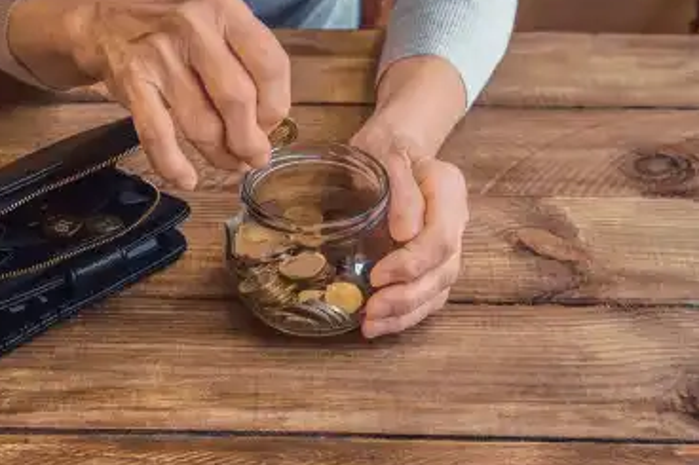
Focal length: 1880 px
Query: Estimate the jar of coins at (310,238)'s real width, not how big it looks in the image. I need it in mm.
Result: About 92 mm, judging by the image.
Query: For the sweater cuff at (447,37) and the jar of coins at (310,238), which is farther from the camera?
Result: The sweater cuff, it's more distant.
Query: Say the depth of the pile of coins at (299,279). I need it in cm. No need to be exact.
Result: That's 111 cm.
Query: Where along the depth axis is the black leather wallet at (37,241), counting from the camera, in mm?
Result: About 1120 mm.
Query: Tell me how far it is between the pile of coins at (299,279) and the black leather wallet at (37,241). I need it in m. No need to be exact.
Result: My estimate is 0.16 m.
